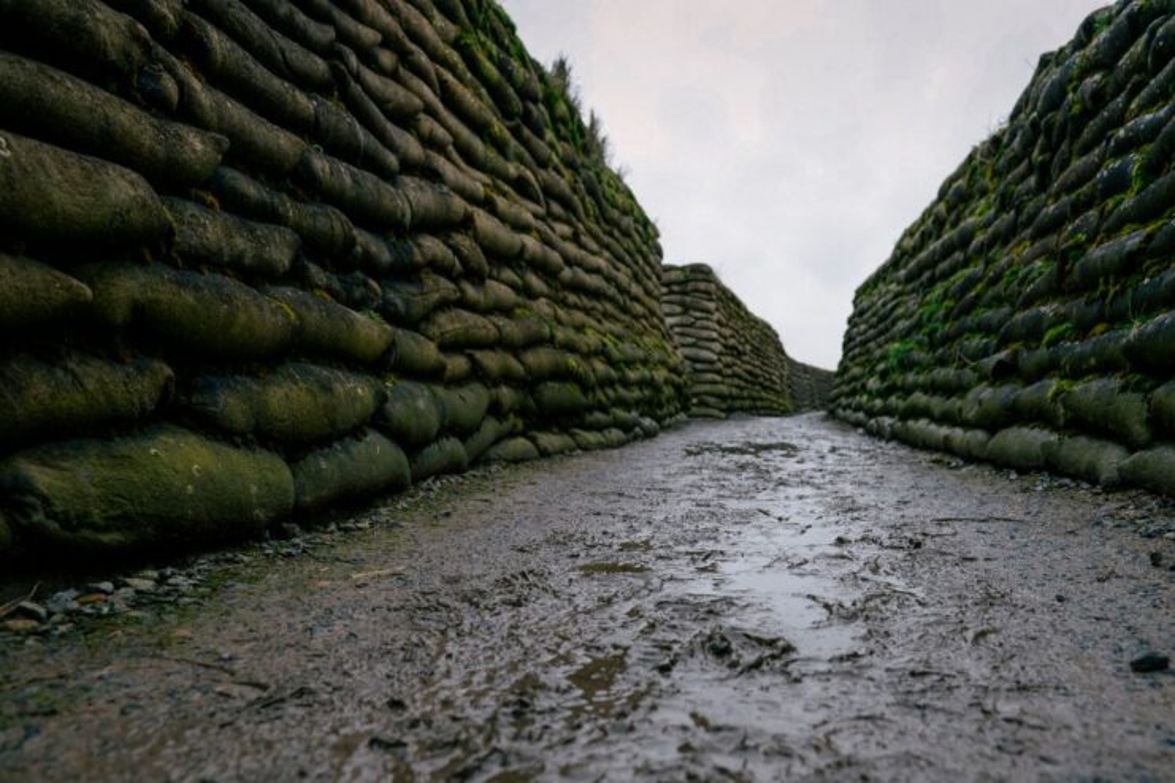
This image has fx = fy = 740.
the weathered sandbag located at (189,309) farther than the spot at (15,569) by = 18 cm
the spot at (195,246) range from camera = 137 cm
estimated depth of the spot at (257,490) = 136 cm
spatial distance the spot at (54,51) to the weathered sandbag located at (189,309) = 47 cm
